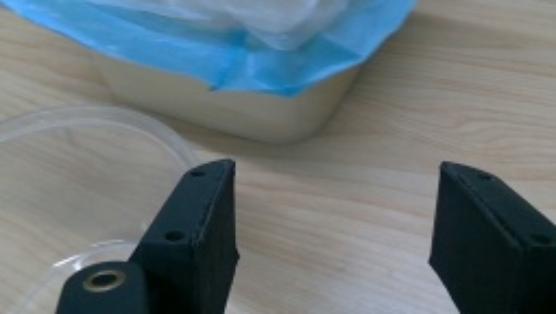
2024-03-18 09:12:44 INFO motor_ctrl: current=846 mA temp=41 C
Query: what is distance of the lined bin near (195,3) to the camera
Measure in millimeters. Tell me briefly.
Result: Measured from the camera, the lined bin near (195,3) is 155 millimetres away.
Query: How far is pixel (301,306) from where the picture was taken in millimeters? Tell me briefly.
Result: Relative to the camera, pixel (301,306) sits at a depth of 183 millimetres.
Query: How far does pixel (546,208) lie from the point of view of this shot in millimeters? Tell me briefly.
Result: The estimated depth of pixel (546,208) from the camera is 198 millimetres.
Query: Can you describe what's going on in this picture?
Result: Two black gripper jaws reach in over a pale wooden surface. Ahead of them is a beige container with blue plastic hanging over its rim and some whitish plastic on top. Clear, round-edged plastic items sit at the left.
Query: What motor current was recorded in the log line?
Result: 846 mA
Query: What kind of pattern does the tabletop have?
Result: A light wood grain
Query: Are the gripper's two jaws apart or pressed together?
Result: The two jaws are apart, with a clear gap between them.
